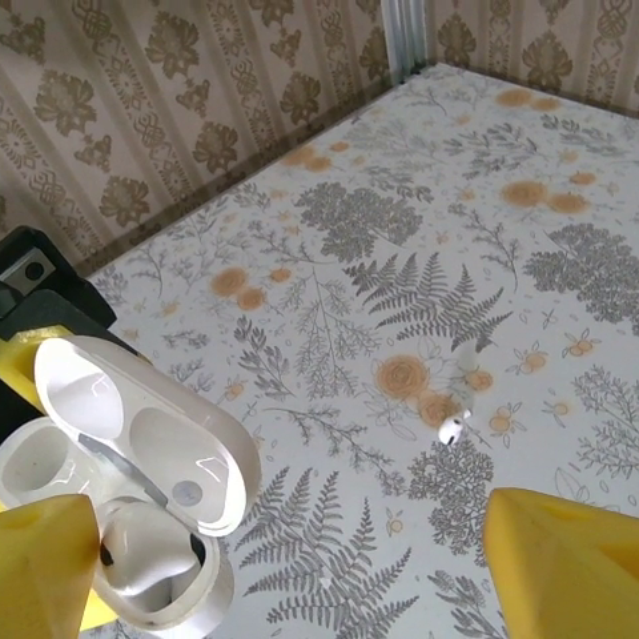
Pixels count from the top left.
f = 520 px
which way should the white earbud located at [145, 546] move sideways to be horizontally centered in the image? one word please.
right
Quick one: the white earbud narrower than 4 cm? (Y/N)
Y
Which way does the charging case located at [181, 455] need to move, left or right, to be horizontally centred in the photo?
right
